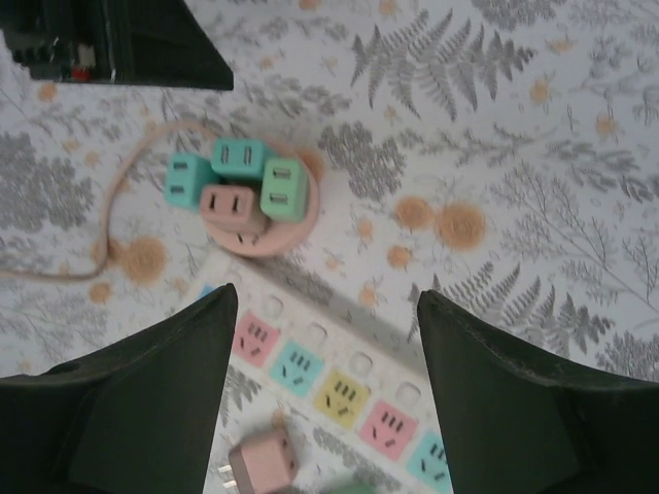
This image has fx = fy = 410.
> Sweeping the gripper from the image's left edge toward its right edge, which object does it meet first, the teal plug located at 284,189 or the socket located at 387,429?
the teal plug
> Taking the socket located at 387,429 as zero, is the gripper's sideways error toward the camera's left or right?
left
